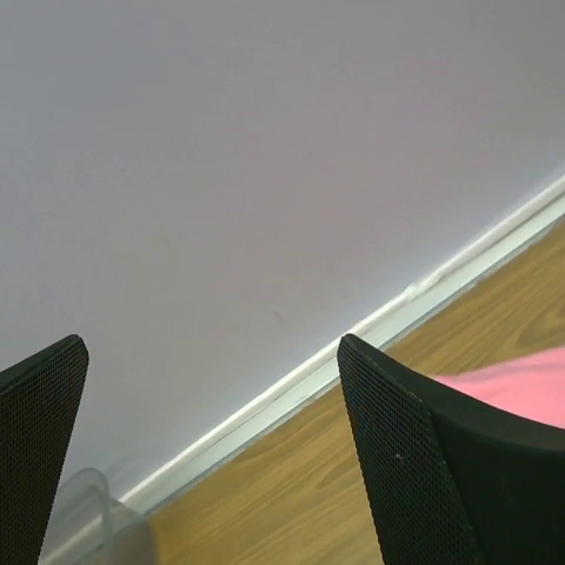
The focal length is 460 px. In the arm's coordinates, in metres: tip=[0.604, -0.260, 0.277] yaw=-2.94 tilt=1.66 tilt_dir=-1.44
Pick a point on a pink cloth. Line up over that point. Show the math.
Pink cloth: at (551, 387)
Where the gripper would land: (469, 536)
Offset right in the image ~ 0.084 m
Offset up in the image ~ 0.076 m
Image right, in the arm's axes = (cos(yaw), sin(yaw)) = (cos(-2.94), sin(-2.94)) = (-0.980, -0.200)
Image up, in the arm's axes = (-sin(yaw), cos(yaw)) = (0.200, -0.980)
Move = offset right * image right + offset up * image up = 0.084 * (-0.980, -0.200) + 0.076 * (0.200, -0.980) = (-0.067, -0.091) m
Goal = tip + move = (0.604, -0.260) + (-0.067, -0.091) = (0.537, -0.351) m
Distance to move = sqrt((-0.067)**2 + (-0.091)**2) = 0.113 m
Lined up before moving (within 0.02 m)? 0.113 >= 0.02, so no
